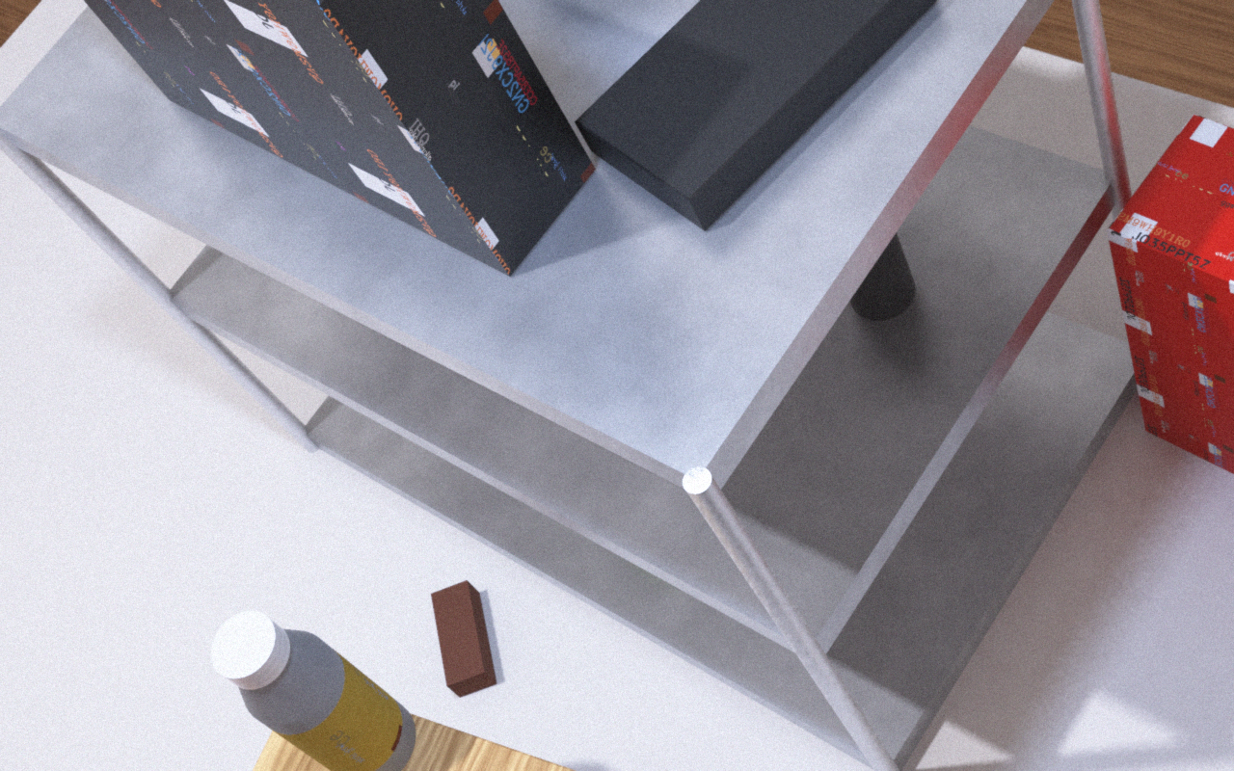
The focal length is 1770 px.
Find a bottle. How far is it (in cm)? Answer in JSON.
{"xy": [312, 696], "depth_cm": 75.1}
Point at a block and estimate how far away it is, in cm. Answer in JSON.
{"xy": [463, 639], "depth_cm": 96.6}
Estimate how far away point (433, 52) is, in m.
0.595
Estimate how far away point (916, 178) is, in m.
0.644
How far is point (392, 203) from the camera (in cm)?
69.5
